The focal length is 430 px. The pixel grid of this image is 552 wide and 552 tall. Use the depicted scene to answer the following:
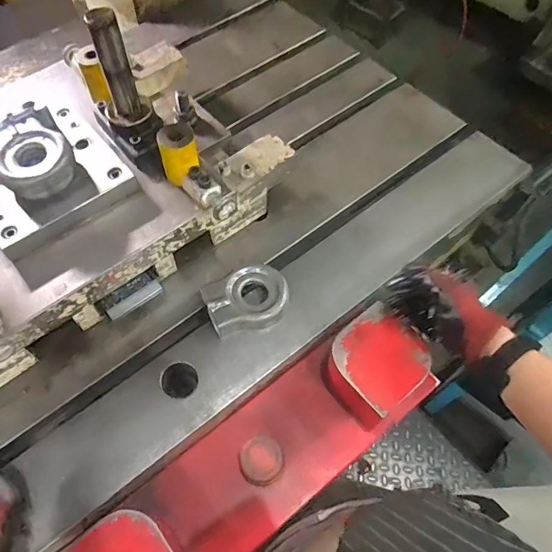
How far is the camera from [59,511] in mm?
500

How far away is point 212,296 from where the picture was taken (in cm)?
63.3

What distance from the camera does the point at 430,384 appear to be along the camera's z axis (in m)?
0.667

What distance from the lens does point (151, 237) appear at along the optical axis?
0.588 meters

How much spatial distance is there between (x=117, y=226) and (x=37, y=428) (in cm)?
29.5

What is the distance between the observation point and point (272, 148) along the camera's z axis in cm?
69.2

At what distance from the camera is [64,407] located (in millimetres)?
573

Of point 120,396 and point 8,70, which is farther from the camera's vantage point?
point 8,70

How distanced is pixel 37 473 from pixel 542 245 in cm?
113.9

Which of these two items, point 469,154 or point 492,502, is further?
point 469,154

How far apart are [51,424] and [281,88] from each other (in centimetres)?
76.0

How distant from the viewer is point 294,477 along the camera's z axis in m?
0.570

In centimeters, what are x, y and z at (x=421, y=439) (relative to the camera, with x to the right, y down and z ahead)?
(45.3, 51.5, 136.3)

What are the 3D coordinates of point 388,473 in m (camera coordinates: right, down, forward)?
(0.335, 0.595, 1.292)

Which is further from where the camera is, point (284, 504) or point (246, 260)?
point (246, 260)

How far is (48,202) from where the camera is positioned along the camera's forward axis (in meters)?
0.584

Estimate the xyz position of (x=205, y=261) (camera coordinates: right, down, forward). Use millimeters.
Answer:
(-113, -23, 683)

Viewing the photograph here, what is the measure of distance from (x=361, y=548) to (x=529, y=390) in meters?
0.292

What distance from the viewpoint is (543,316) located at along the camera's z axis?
2.785ft

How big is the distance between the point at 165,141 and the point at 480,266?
728 mm

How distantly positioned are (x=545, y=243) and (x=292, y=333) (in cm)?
76.6

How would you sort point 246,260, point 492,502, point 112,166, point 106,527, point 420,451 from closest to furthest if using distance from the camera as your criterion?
1. point 492,502
2. point 106,527
3. point 112,166
4. point 246,260
5. point 420,451

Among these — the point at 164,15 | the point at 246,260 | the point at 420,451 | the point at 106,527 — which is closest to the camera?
the point at 106,527
